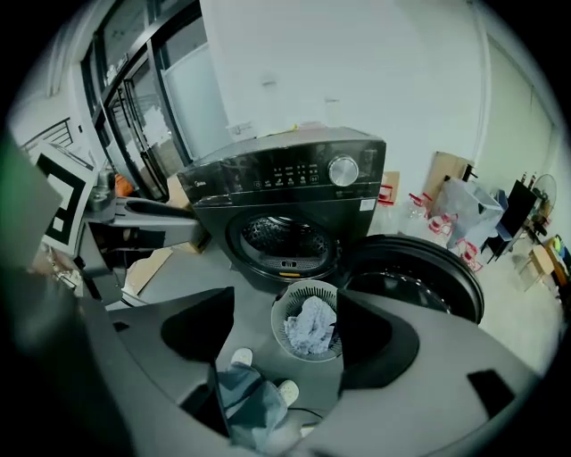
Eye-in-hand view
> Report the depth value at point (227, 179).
Approximately 32.8 centimeters
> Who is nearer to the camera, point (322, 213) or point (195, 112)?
Point (322, 213)
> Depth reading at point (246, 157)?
Approximately 28.2 centimeters
